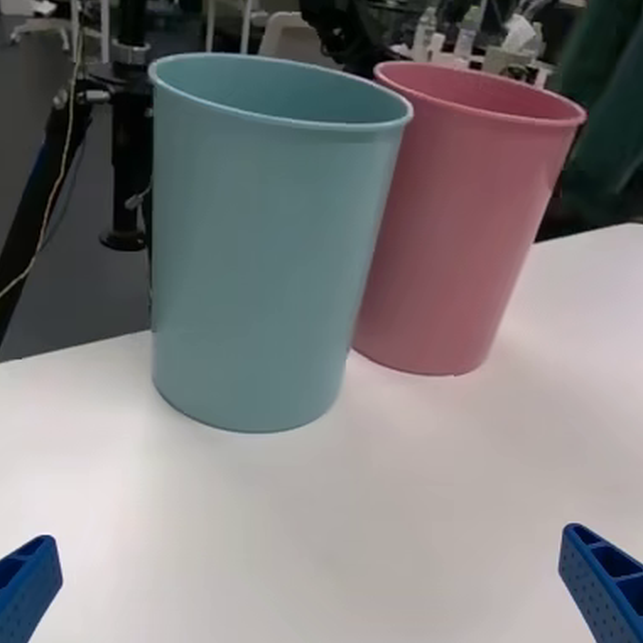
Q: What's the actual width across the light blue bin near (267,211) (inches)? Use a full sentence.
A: The breadth of the light blue bin near (267,211) is about 5.6 inches.
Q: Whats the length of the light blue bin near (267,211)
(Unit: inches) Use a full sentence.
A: The overall length of the light blue bin near (267,211) works out to 10.4 inches.
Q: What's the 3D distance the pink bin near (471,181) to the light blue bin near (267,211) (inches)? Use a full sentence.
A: Measured point to point, the pink bin near (471,181) and the light blue bin near (267,211) are 6.7 inches apart.
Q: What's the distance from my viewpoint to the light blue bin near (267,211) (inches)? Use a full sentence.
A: Relative to the camera, the light blue bin near (267,211) sits at a depth of 14.9 inches.
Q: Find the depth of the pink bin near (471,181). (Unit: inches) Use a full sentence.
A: By my estimate, the pink bin near (471,181) is 18.5 inches from the camera.
